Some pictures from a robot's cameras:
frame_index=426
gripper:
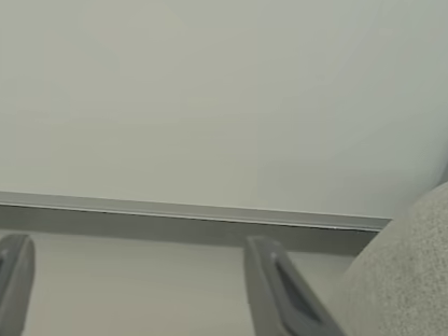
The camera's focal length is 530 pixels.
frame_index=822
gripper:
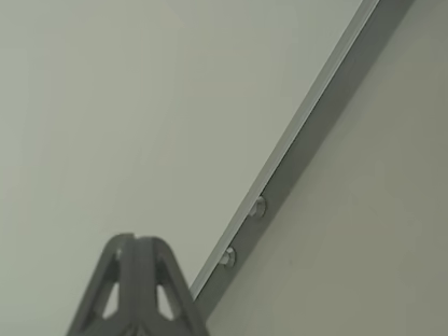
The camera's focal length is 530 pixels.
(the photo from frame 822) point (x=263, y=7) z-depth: 62.8 cm
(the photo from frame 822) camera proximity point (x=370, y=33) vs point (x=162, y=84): point (x=162, y=84)
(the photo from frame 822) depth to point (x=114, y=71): 60.7 cm
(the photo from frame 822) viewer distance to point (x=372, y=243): 66.4 cm
